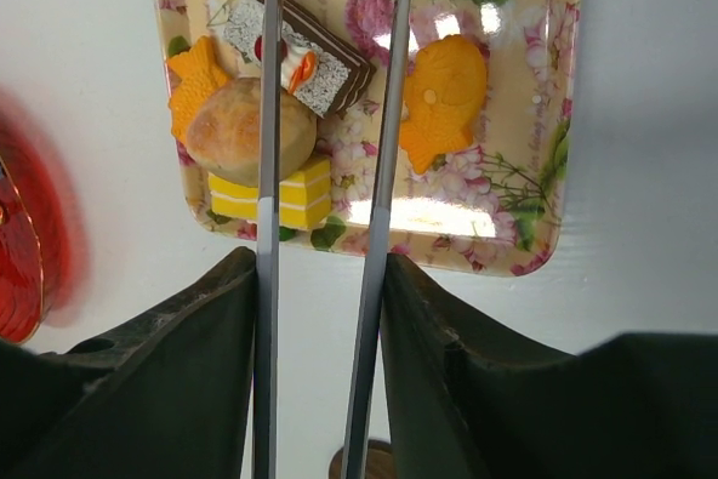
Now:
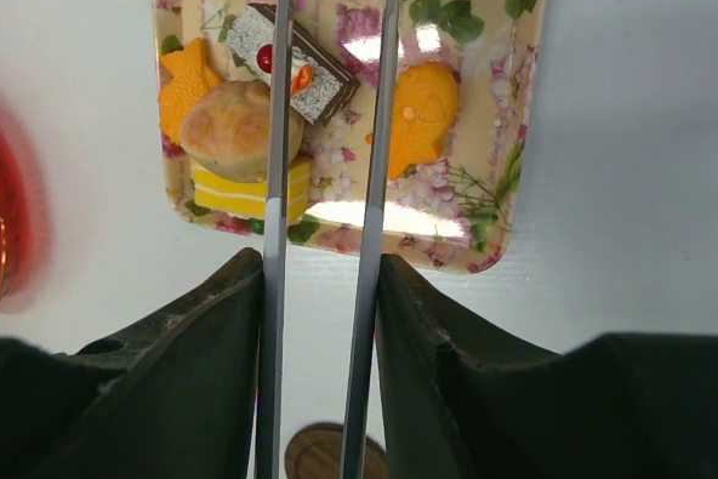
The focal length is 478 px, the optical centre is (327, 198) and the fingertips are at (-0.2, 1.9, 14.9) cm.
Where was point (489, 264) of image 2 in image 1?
[537, 265]
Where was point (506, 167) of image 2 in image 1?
[550, 151]
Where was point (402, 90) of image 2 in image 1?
[420, 71]
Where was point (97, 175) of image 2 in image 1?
[123, 187]
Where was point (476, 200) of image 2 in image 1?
[517, 191]
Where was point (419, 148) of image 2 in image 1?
[445, 136]
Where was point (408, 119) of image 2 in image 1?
[429, 103]
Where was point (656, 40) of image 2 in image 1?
out of view
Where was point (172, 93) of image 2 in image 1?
[182, 97]
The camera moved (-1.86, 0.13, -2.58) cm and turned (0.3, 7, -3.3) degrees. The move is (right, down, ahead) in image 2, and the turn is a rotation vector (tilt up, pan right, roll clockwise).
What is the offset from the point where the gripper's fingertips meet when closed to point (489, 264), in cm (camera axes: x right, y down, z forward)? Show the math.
In image 1: (537, 265)
Lens distortion: small
With the camera's turn undone = (537, 265) rotated by (-0.3, -7, 3.3) degrees = (467, 274)
Disparity in x = 467 − 489 = -22 px
Pixels from centre = 467 − 327 = 140 px
Depth = (focal length × move right − pixels from centre × move ahead) ÷ disparity = (478 × (-1.86) − 140 × (-2.58)) ÷ (-22) = (-889.08 − (-361.2)) ÷ (-22) = -527.88 ÷ (-22) = 24.0 cm
Right of the camera = (x − centre x) × depth ÷ focal length = (489 − 327) × 24.0 ÷ 478 = 8.1 cm
Down from the camera = (y − centre y) × depth ÷ focal length = (264 − 198) × 24.0 ÷ 478 = 3.3 cm
From the fingertips = (right, down, depth) − fingertips = (8.1, 3.3, 24.0) − (-0.2, 1.9, 14.9) = (8.3, 1.4, 9.1) cm
Is that point where the fingertips would close? no
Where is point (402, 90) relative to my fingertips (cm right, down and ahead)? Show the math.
In image 1: (420, 71)
Lens distortion: small
With the camera's turn undone = (420, 71) rotated by (-0.3, -7, 3.3) degrees = (367, 80)
Disparity in x = 367 − 402 = -35 px
Pixels from centre = 367 − 327 = 40 px
Depth = (focal length × move right − pixels from centre × move ahead) ÷ disparity = (478 × (-1.86) − 40 × (-2.58)) ÷ (-35) = (-889.08 − (-103.2)) ÷ (-35) = -785.88 ÷ (-35) = 22.5 cm
Right of the camera = (x − centre x) × depth ÷ focal length = (402 − 327) × 22.5 ÷ 478 = 3.5 cm
Down from the camera = (y − centre y) × depth ÷ focal length = (90 − 198) × 22.5 ÷ 478 = -5.1 cm
From the fingertips = (right, down, depth) − fingertips = (3.5, -5.1, 22.5) − (-0.2, 1.9, 14.9) = (3.7, -7.0, 7.6) cm
Is that point where the fingertips would close? no
